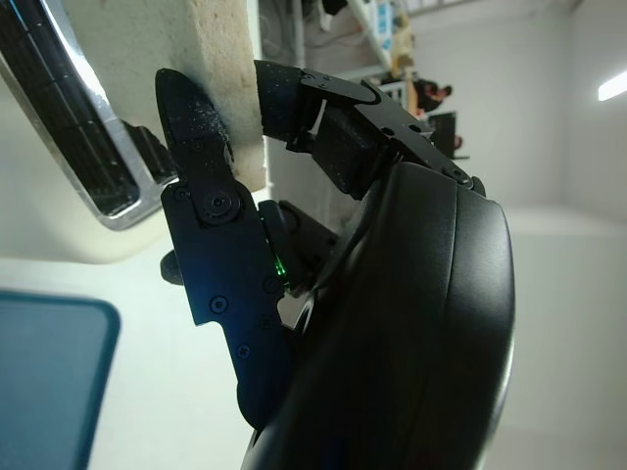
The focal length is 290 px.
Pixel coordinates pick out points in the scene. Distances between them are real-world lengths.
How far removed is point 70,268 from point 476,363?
0.35 meters

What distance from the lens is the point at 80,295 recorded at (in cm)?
29.7

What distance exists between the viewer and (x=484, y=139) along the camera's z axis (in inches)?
135.08

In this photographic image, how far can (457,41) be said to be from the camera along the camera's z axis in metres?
3.47

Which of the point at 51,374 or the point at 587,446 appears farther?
the point at 587,446

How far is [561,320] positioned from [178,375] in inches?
142.35

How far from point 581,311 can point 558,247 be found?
24.74 inches

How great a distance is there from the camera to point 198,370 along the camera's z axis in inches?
17.87

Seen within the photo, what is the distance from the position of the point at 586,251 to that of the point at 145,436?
373.9 centimetres

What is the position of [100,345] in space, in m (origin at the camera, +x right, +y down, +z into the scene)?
(-0.219, 0.125, 0.317)

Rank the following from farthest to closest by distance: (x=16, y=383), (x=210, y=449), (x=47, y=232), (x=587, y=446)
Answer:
(x=587, y=446) → (x=210, y=449) → (x=16, y=383) → (x=47, y=232)

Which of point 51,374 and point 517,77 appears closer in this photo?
point 51,374

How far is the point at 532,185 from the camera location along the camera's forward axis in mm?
3329

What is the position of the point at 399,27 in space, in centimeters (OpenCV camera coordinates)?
(57.8, -121.4, 175.7)

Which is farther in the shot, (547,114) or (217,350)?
(547,114)

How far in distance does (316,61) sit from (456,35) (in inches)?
84.66

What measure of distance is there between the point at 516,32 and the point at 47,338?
4635mm

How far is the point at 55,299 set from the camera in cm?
27.5

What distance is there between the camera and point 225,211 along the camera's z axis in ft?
0.24

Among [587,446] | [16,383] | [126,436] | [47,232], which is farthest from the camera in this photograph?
[587,446]

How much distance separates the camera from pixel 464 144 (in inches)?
137.51

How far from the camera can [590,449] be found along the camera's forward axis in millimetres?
2605

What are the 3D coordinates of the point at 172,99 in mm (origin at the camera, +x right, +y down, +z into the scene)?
(-36, -37, 82)
